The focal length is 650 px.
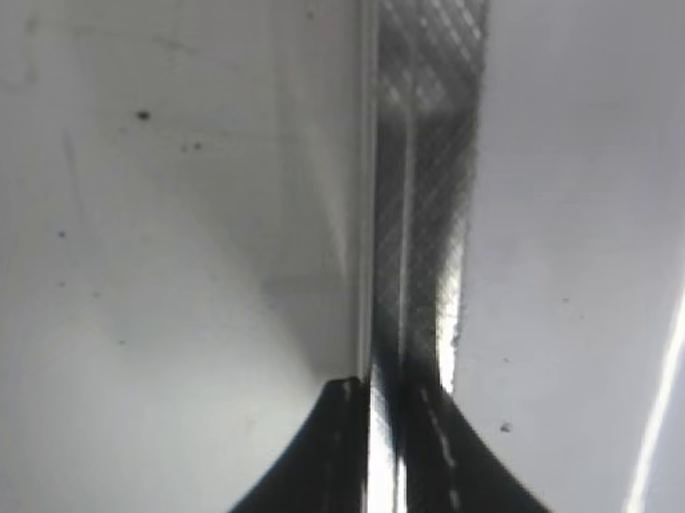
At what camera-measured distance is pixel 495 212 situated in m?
0.111

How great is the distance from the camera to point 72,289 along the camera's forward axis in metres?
0.116

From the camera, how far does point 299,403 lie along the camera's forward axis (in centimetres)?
13.1

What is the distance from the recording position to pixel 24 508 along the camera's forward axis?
0.447 ft

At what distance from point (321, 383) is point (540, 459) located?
1.98 inches

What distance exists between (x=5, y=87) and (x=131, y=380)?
55mm

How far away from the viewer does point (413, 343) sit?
11.9 cm

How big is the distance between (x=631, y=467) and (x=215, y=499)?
0.293 feet

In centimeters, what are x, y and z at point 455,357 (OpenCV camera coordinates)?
(2.1, 1.9, 12.4)

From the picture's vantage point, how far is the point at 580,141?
0.106 m

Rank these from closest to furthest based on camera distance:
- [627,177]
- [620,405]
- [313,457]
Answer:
[313,457]
[627,177]
[620,405]

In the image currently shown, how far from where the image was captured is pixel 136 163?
0.107 m

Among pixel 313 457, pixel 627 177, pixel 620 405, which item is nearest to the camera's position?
pixel 313 457

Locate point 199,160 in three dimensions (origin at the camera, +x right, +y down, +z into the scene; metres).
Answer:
(-0.023, -0.016, 0.108)

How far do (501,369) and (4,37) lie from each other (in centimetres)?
10.0

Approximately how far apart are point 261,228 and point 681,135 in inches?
2.84

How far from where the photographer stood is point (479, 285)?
0.117m

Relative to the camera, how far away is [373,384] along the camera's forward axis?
12.2 cm

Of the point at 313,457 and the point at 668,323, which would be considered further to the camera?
the point at 668,323

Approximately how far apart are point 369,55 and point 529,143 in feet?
0.097

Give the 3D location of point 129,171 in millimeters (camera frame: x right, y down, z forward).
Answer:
(-34, -14, 108)

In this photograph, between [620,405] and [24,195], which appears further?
[620,405]

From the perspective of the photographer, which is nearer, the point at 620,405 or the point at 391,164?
the point at 391,164
